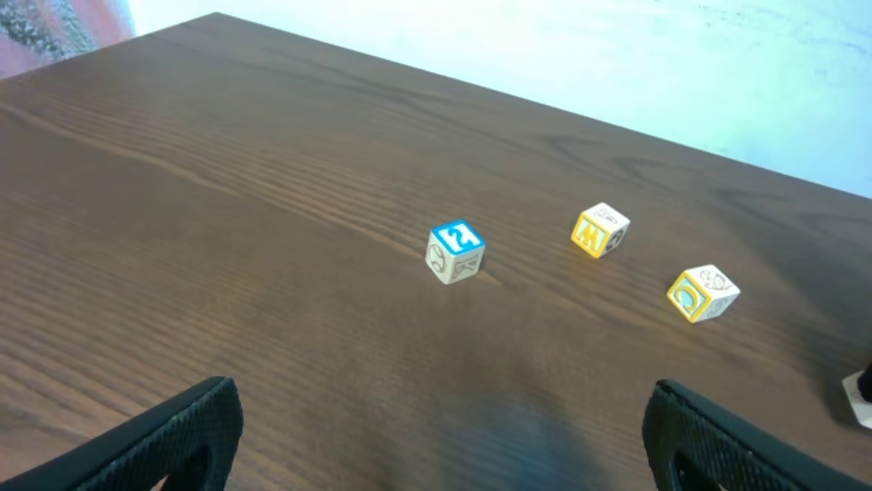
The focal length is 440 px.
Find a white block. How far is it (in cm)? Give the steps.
Pixel: (601, 225)
Edges: (586, 250), (613, 209)
Size in the image = √((613 - 586)² + (250 - 209)²) = 49 px
Actual size ≈ 4.0 cm
Distance from the camera = focal length · actual size / size in the image = 440 · 4.0 / 49 = 35.9 cm
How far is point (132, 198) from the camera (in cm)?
33.0
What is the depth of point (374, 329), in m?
0.280
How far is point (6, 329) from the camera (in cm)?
24.1
